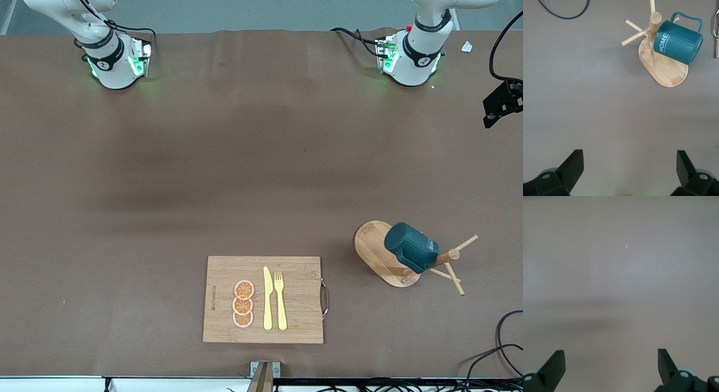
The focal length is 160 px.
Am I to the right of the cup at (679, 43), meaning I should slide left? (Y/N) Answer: N.
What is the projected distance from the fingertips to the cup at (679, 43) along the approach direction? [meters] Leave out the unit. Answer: 0.212
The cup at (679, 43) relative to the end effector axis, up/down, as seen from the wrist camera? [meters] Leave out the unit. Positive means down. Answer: -0.173
